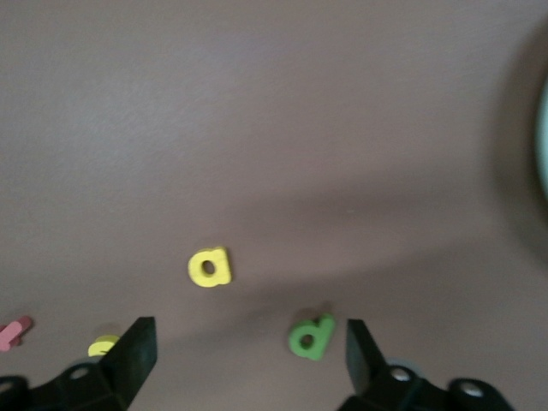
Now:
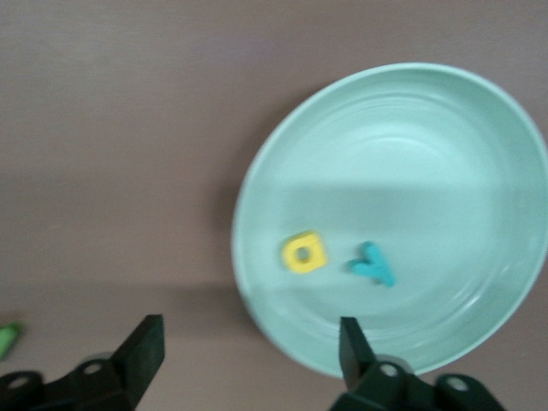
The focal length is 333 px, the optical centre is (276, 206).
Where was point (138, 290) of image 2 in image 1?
[433, 255]
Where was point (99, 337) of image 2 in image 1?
[404, 312]
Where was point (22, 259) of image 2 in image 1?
[326, 250]
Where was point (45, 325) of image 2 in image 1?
[354, 311]
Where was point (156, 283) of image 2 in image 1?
[449, 244]
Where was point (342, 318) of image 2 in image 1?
on the gripper
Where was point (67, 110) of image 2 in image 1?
[346, 100]
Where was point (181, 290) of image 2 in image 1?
[474, 245]
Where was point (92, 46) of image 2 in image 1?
[359, 37]
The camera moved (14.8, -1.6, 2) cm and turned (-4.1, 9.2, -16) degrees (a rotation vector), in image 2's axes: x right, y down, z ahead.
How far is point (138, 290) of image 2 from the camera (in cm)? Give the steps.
In image 1: (433, 255)
Lens distortion: small
With the camera's turn undone = (433, 255) rotated by (4.1, -9.2, 16) degrees = (356, 260)
Disparity in x = 356 - 138 = 218 px
Pixels from centre = 356 - 276 = 80 px
Depth = (focal length * move right - pixels from centre * move ahead) / disparity = (333 * 14.8 - 80 * 2) / 218 = (4928.4 - 160) / 218 = 4768.4 / 218 = 21.9 cm
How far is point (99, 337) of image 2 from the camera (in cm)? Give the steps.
In image 1: (404, 312)
Lens distortion: small
With the camera's turn undone = (404, 312) rotated by (4.1, -9.2, 16) degrees = (316, 305)
Disparity in x = 316 - 99 = 217 px
Pixels from centre = 316 - 276 = 40 px
Depth = (focal length * move right - pixels from centre * move ahead) / disparity = (333 * 14.8 - 40 * 2) / 217 = (4928.4 - 80) / 217 = 4848.4 / 217 = 22.3 cm
